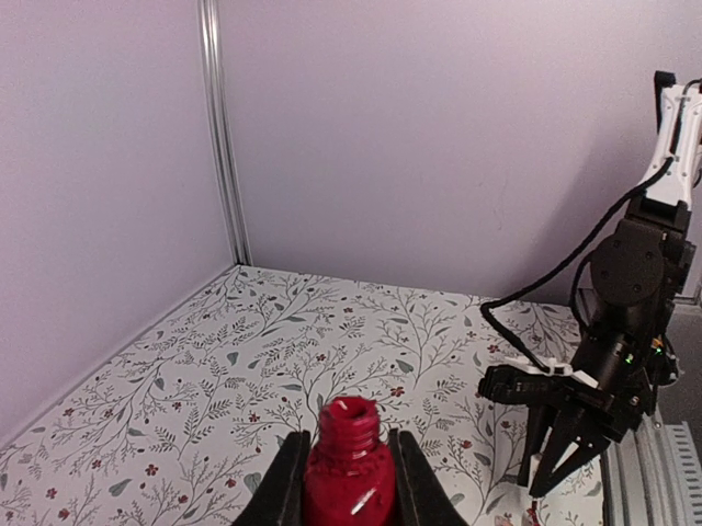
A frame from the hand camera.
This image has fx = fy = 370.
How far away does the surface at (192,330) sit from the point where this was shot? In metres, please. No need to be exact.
About 0.60 m.
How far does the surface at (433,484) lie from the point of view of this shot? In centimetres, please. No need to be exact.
About 6 cm.
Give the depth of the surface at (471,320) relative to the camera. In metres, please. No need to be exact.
About 0.57 m.
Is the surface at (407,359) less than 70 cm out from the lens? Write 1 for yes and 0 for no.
1
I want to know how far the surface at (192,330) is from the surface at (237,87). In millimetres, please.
About 499 mm.
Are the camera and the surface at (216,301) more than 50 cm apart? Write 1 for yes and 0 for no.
1
